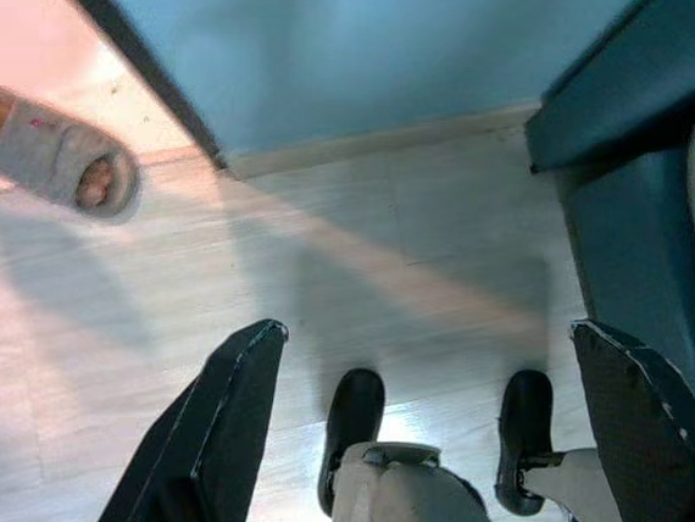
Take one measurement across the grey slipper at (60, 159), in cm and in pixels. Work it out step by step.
True span ≈ 11.4 cm
Edge pixels: (45, 199), (78, 117)
Span in the image = √((78 - 45)² + (199 - 117)²) = 88 px
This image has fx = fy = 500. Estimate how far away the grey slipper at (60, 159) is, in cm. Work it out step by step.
Depth = focal length × true span / span in the image = 500 × 11.4 / 88 = 64.8 cm
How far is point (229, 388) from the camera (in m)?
0.08
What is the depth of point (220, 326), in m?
0.66
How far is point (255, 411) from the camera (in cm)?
9.0
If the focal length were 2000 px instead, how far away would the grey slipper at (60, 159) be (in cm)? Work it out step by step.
Depth = focal length × true span / span in the image = 2000 × 11.4 / 88 = 259.1 cm
